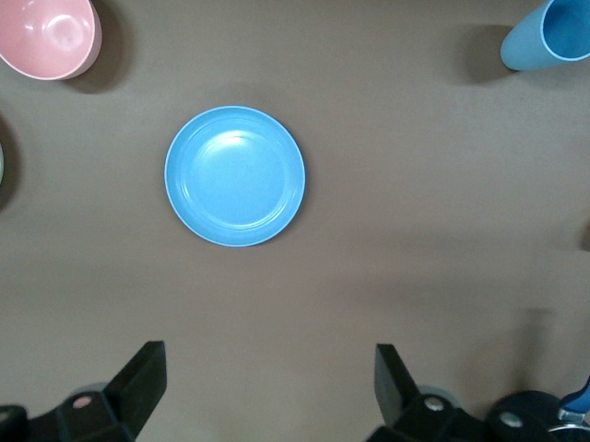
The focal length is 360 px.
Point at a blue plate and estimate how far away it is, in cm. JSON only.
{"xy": [234, 172], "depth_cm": 52.1}
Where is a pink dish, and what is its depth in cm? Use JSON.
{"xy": [50, 37], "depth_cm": 47.9}
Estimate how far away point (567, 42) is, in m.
0.452
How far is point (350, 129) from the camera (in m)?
0.513
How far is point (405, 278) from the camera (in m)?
0.556
